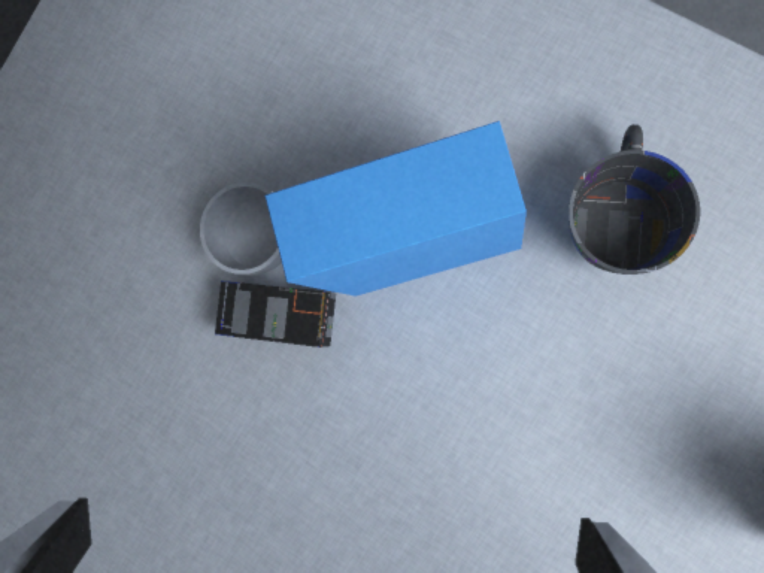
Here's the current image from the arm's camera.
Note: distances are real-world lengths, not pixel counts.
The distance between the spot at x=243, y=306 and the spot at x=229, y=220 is 9.1 centimeters.
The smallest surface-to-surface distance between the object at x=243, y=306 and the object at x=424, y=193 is 1.6 centimeters.
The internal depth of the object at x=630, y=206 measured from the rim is 7.1 centimeters.
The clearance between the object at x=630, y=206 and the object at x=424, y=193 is 3.5 centimeters.
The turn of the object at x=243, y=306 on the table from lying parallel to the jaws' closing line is 4°.
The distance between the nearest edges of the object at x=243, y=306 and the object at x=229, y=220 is 0.7 centimeters.
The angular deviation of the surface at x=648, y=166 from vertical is 5°.
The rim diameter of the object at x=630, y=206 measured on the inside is 8.3 centimeters.
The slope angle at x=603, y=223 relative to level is 0°.
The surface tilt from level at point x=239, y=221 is 0°.
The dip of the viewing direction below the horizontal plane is 79°.
